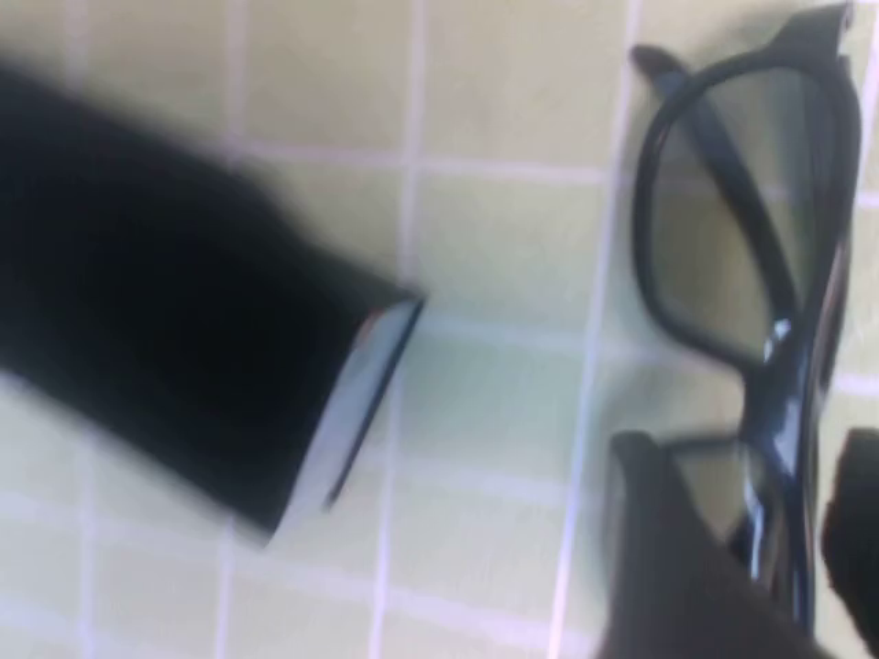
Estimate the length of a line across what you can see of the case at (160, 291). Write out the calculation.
Physical size ≈ 7.4 cm
Opposite edges: (80, 414), (237, 175)
Size in the image = √((237 − 80)² + (414 − 175)²) = 286 px
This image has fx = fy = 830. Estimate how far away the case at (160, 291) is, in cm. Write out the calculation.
Depth = focal length × physical size ÷ size in the image = 830 × 7.4 ÷ 286 = 21.5 cm
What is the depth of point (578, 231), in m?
0.201
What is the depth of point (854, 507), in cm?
11.2
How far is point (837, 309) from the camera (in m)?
0.184
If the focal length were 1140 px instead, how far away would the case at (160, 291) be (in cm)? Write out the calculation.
Depth = focal length × physical size ÷ size in the image = 1140 × 7.4 ÷ 286 = 29.5 cm
